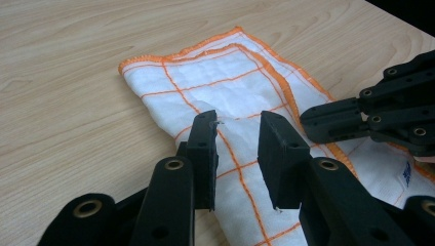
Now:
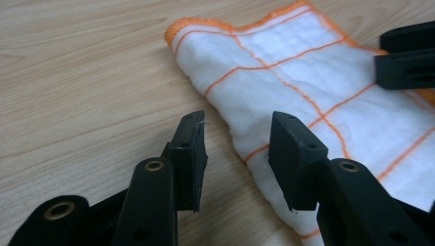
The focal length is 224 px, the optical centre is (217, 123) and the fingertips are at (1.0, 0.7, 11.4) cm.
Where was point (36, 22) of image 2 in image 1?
[37, 56]
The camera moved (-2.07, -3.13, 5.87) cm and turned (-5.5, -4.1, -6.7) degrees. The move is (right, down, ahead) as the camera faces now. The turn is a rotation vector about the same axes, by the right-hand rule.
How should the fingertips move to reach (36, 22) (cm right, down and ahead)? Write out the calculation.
In image 1: (37, 56)
Lens distortion: small
With the camera's turn undone = (37, 56) rotated by (5.5, 4.1, 6.7) degrees = (66, 16)
Shift in x = 66 − 36 = 30 px
Pixels from centre = 66 − 217 = -151 px
Depth = (focal length × move right − pixels from centre × move ahead) / shift = (224 × (-2.07) − (-151) × 5.87) / 30 = (-463.68 − (-886.37)) / 30 = 422.69 / 30 = 14.1 cm
Right of the camera ≈ -11.6 cm
Down from the camera ≈ -6.5 cm
From the fingertips = (right, down, depth) − fingertips = (-11.6, -6.5, 14.1) − (1.0, 0.7, 11.4) = (-12.6, -7.2, 2.7) cm
Between the fingers? no
